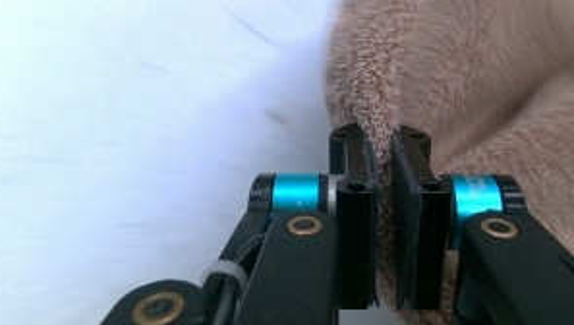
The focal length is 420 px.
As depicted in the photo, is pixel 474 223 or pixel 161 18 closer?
pixel 474 223

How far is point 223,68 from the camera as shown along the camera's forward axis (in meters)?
0.175

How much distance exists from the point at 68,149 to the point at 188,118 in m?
0.044

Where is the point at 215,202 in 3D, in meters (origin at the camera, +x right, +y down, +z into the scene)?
(-0.025, 0.014, 0.155)

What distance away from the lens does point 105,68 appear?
0.583ft

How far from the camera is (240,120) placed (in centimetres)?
16.6

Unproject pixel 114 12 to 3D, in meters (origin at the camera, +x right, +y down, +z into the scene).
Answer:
(-0.074, -0.065, 0.188)

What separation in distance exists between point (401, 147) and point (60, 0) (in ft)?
0.565

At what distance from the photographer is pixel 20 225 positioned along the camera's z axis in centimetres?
15.6

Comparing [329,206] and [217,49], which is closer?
[329,206]

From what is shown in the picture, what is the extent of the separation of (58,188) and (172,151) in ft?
0.134

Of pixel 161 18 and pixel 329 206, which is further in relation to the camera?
pixel 161 18

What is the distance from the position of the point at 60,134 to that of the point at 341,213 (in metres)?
0.131

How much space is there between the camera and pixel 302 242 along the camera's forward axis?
0.068m

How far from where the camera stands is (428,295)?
82mm

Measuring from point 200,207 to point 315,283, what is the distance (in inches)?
3.98

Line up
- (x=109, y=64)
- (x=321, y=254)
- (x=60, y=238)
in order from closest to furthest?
(x=321, y=254)
(x=60, y=238)
(x=109, y=64)

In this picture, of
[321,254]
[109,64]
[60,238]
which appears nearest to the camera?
[321,254]

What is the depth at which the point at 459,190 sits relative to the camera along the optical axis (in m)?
0.079

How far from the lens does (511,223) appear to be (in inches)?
2.73

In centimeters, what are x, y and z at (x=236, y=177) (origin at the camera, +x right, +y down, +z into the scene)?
(-1.8, 0.5, 15.8)

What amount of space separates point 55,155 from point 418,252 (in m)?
0.140

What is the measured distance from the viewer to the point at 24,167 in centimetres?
16.3
